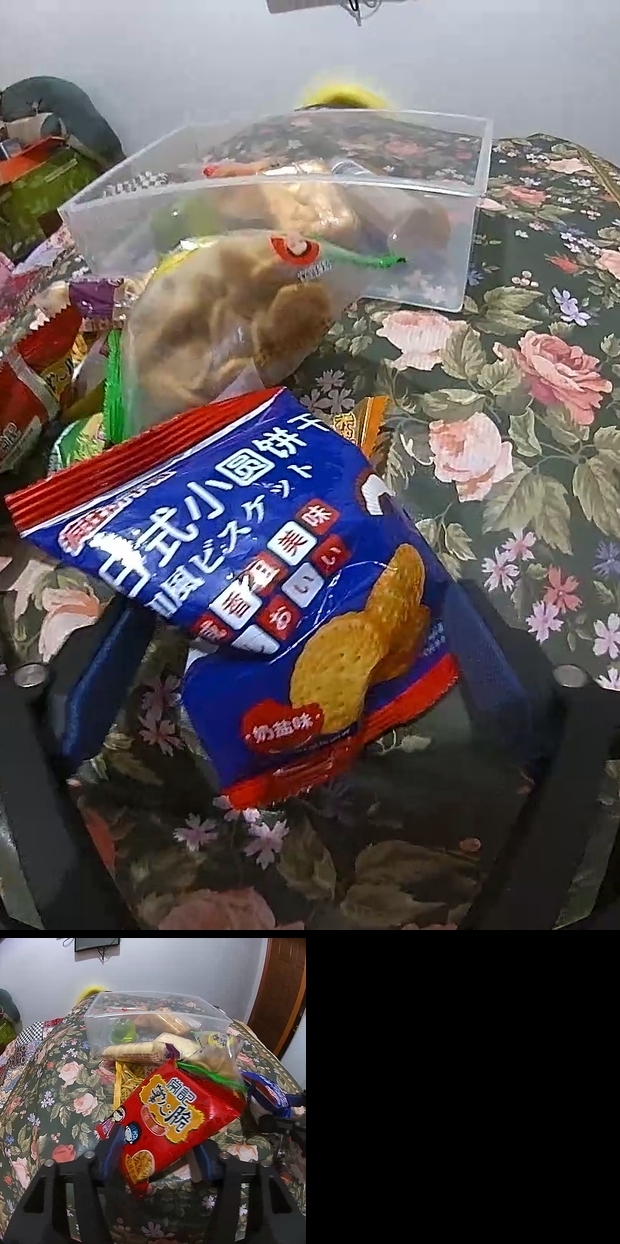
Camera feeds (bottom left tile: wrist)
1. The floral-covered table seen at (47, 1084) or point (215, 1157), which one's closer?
point (215, 1157)
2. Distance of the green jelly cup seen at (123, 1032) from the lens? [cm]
20.7 centimeters
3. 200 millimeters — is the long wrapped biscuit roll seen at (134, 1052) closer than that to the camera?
yes
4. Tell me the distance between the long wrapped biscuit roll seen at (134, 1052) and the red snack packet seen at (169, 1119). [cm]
8.8 centimeters
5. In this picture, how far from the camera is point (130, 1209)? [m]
0.091 meters
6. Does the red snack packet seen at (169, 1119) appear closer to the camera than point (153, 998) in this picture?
yes
